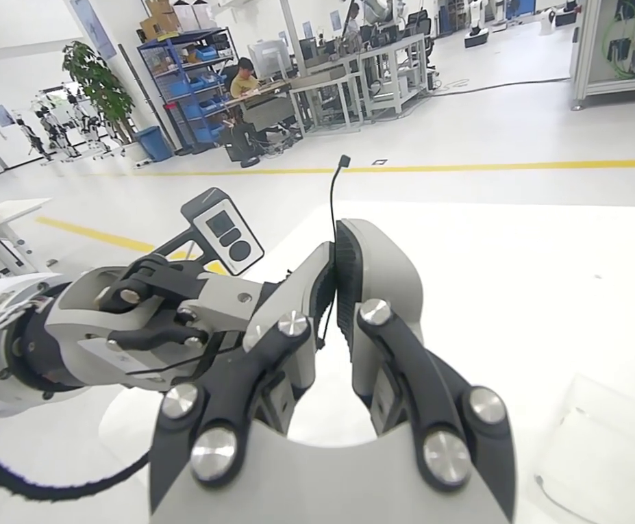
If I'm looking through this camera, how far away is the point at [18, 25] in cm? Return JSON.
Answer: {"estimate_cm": 507}
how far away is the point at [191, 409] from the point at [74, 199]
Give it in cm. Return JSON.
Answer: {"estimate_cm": 552}
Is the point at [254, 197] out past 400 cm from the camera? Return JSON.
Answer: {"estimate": false}
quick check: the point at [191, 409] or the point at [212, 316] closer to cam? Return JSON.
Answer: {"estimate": "point at [191, 409]"}
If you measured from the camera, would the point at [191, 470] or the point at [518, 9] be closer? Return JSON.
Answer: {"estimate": "point at [191, 470]"}
